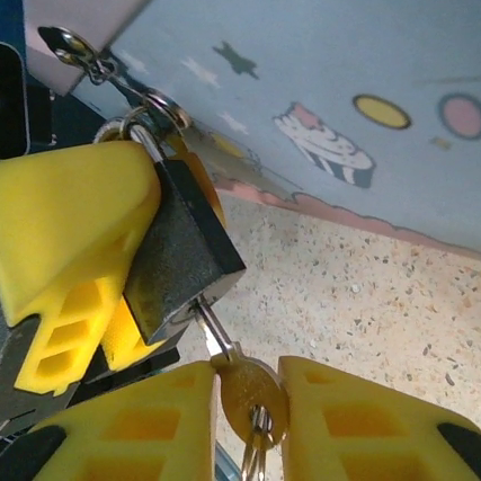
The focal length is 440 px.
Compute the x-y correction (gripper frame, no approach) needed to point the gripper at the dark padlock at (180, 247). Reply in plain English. Shift 0.5 inches to the left and 1.1 inches up.
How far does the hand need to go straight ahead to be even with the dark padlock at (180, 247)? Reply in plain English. Something like 0.3 inches.
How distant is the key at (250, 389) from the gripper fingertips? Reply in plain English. Around 0.5 inches, I'd say.
